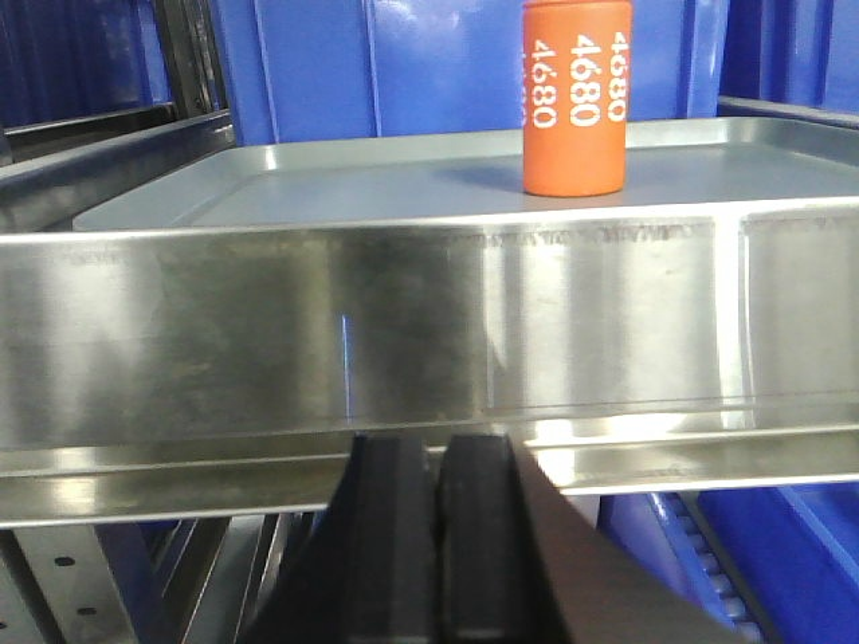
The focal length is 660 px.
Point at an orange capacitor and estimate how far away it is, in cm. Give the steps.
Pixel: (576, 97)
Edges: (525, 98), (628, 98)
Span in pixels = 628 - 525 = 103 px
Physical span ≈ 4.4 cm
Distance from the camera = focal length · physical span / span in pixels = 660 · 4.4 / 103 = 28.2 cm
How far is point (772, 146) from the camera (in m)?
0.41
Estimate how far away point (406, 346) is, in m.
0.21
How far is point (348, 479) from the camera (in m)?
0.10
